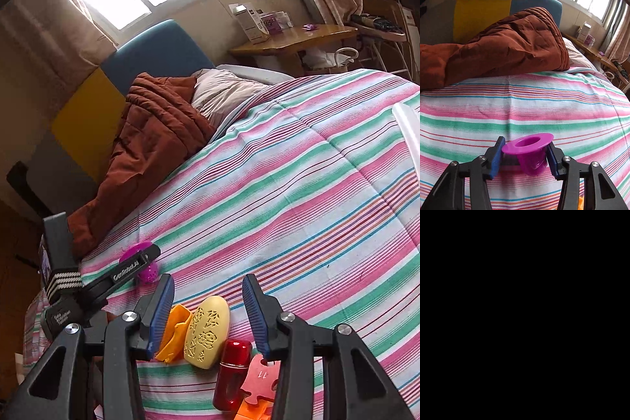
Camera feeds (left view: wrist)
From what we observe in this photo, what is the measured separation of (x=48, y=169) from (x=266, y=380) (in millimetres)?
1134

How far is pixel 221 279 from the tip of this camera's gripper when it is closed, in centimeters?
8.4

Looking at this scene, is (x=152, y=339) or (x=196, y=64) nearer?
(x=152, y=339)

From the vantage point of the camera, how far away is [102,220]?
0.355 meters

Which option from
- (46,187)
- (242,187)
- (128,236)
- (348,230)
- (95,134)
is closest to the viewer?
(348,230)

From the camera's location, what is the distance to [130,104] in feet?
1.432

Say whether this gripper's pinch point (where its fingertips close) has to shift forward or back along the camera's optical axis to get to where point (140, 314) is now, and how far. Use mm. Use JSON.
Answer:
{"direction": "back", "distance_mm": 50}

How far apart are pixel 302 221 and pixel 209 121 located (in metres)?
0.309

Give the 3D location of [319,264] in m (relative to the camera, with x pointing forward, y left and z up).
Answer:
(0.159, -0.102, -0.049)

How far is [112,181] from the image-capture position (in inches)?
13.68

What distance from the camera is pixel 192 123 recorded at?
0.367 m

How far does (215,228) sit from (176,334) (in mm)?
134

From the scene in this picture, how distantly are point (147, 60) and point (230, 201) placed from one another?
74.8cm

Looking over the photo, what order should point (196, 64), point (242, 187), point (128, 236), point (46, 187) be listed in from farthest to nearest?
point (46, 187), point (196, 64), point (128, 236), point (242, 187)

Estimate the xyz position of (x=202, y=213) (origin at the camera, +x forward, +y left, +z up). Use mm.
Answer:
(271, 9, -6)

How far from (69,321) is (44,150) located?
1.009 m

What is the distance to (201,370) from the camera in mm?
152

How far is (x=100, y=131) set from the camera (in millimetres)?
720

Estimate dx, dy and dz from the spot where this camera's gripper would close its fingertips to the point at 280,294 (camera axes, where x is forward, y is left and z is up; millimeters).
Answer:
(38, -66, -31)

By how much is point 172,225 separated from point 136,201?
12.0 cm

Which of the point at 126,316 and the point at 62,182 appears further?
the point at 62,182

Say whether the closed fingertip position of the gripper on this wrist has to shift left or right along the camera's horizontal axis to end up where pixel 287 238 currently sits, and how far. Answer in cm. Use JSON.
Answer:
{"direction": "right", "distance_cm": 7.9}

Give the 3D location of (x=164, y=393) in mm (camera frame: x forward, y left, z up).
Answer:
(147, 51, -205)

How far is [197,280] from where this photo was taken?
0.219 m

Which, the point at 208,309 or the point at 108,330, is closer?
the point at 108,330

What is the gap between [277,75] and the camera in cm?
41.9

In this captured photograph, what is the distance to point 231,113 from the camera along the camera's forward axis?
1.196 feet
